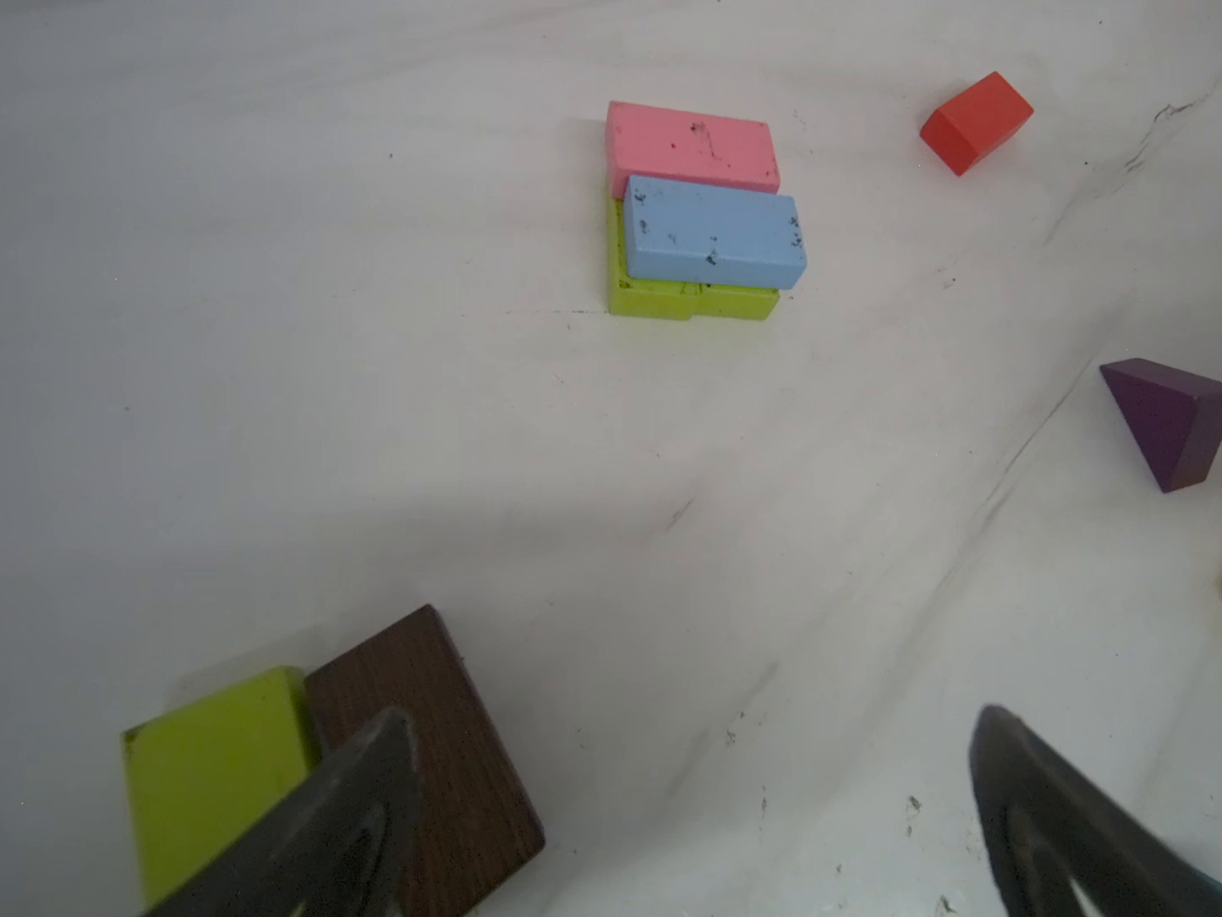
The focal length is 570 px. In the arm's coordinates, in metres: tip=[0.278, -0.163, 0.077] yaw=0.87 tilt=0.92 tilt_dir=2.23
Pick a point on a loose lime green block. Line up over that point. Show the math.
Loose lime green block: at (206, 777)
Going straight down, the gripper lands at: (621, 727)
Error right in the picture ~ -0.089 m
Error up in the picture ~ -0.007 m
Picture right, in the arm's axes = (cos(yaw), sin(yaw)) = (cos(0.87), sin(0.87)) = (0.645, 0.764)
Picture up, in the arm's axes = (-sin(yaw), cos(yaw)) = (-0.764, 0.645)
Move = error right * picture right + error up * picture up = -0.089 * (0.645, 0.764) + (-0.007) * (-0.764, 0.645) = (-0.052, -0.073) m
Target = tip + move = (0.278, -0.163) + (-0.052, -0.073) = (0.226, -0.236) m
Length of the move = sqrt((-0.052)**2 + (-0.073)**2) = 0.090 m
Lined up before moving (within 0.02 m)? 0.090 >= 0.02, so no
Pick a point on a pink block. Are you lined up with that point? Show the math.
Pink block: at (693, 147)
Going straight down, the gripper lands at: (621, 727)
Error right in the picture ~ 0.012 m
Error up in the picture ~ 0.172 m
Picture right, in the arm's axes = (cos(yaw), sin(yaw)) = (cos(0.87), sin(0.87)) = (0.645, 0.764)
Picture up, in the arm's axes = (-sin(yaw), cos(yaw)) = (-0.764, 0.645)
Move = error right * picture right + error up * picture up = 0.012 * (0.645, 0.764) + 0.172 * (-0.764, 0.645) = (-0.124, 0.120) m
Target = tip + move = (0.278, -0.163) + (-0.124, 0.120) = (0.154, -0.043) m
Length of the move = sqrt((-0.124)**2 + 0.120**2) = 0.173 m
Lined up (within 0.02 m)? 0.173 >= 0.02, so no
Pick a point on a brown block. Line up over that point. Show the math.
Brown block: at (435, 760)
Going straight down, the gripper lands at: (621, 727)
Error right in the picture ~ -0.044 m
Error up in the picture ~ -0.005 m
Picture right, in the arm's axes = (cos(yaw), sin(yaw)) = (cos(0.87), sin(0.87)) = (0.645, 0.764)
Picture up, in the arm's axes = (-sin(yaw), cos(yaw)) = (-0.764, 0.645)
Move = error right * picture right + error up * picture up = -0.044 * (0.645, 0.764) + (-0.005) * (-0.764, 0.645) = (-0.025, -0.037) m
Target = tip + move = (0.278, -0.163) + (-0.025, -0.037) = (0.253, -0.200) m
Length of the move = sqrt((-0.025)**2 + (-0.037)**2) = 0.045 m
Lined up before moving (within 0.02 m)? 0.045 >= 0.02, so no
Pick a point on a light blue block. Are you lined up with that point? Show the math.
Light blue block: at (714, 227)
Going straight down, the gripper lands at: (621, 727)
Error right in the picture ~ 0.019 m
Error up in the picture ~ 0.140 m
Picture right, in the arm's axes = (cos(yaw), sin(yaw)) = (cos(0.87), sin(0.87)) = (0.645, 0.764)
Picture up, in the arm's axes = (-sin(yaw), cos(yaw)) = (-0.764, 0.645)
Move = error right * picture right + error up * picture up = 0.019 * (0.645, 0.764) + 0.140 * (-0.764, 0.645) = (-0.095, 0.105) m
Target = tip + move = (0.278, -0.163) + (-0.095, 0.105) = (0.183, -0.058) m
Length of the move = sqrt((-0.095)**2 + 0.105**2) = 0.142 m
Lined up (within 0.02 m)? 0.142 >= 0.02, so no
